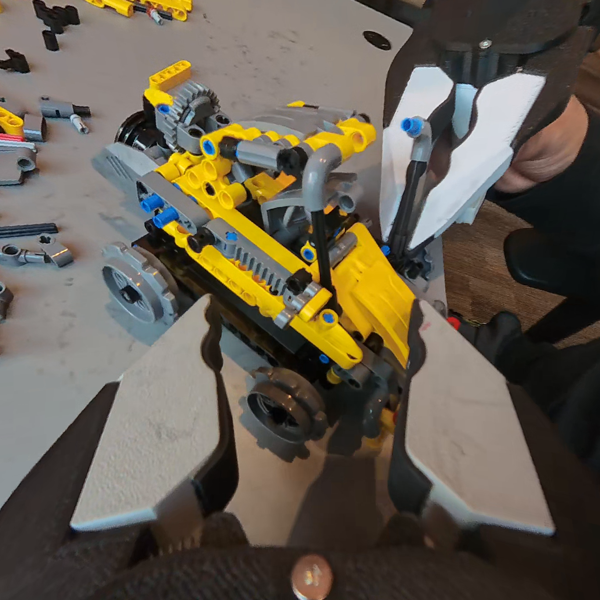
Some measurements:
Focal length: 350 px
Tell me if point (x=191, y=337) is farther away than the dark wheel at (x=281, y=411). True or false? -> false
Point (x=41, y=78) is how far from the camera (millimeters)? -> The depth is 237 millimeters.
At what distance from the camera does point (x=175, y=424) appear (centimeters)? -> The depth is 7.7 centimeters.
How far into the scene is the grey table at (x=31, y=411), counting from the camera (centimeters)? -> The camera is 13.9 centimeters from the grey table at (x=31, y=411).
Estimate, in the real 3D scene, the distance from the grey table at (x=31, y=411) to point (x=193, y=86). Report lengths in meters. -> Straight line: 0.145 meters.
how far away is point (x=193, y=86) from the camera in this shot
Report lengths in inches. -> 6.2 inches from the camera.
